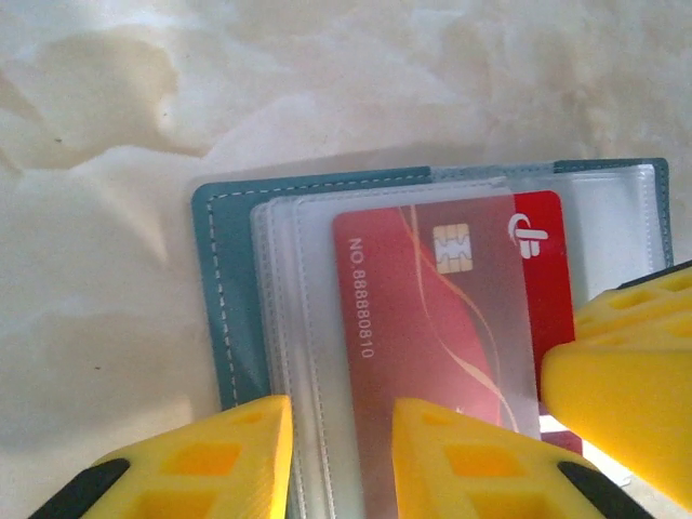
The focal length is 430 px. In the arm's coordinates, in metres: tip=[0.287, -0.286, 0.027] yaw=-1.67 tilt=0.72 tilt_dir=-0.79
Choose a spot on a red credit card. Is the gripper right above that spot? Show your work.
Red credit card: at (436, 276)
Spot straight below the gripper: (341, 417)
Error right in the picture ≈ 0.018 m
Error up in the picture ≈ 0.031 m
Picture right, in the arm's axes = (cos(yaw), sin(yaw)) = (cos(-1.67), sin(-1.67)) = (-0.099, -0.995)
Picture up, in the arm's axes = (-sin(yaw), cos(yaw)) = (0.995, -0.099)
Move = error right × picture right + error up × picture up = 0.018 × (-0.099, -0.995) + 0.031 × (0.995, -0.099) = (0.029, -0.021) m
Target = tip + move = (0.287, -0.286) + (0.029, -0.021) = (0.316, -0.307) m
Length of the move = √(0.029² + (-0.021)²) = 0.036 m
Lined up (within 0.02 m)? 0.036 ≥ 0.02, so no
